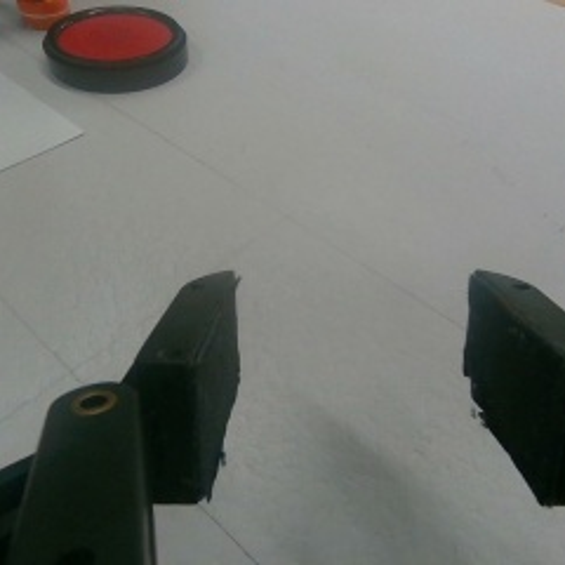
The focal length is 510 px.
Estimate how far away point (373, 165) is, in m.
0.218
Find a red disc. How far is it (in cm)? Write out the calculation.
Location: (109, 38)
Edge pixels: (57, 37), (170, 37)
Span in pixels = 170 - 57 = 113 px
Physical span ≈ 5.5 cm
Distance = focal length · physical span / span in pixels = 510 · 5.5 / 113 = 24.8 cm
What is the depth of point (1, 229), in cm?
18.0
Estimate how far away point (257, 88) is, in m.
0.253
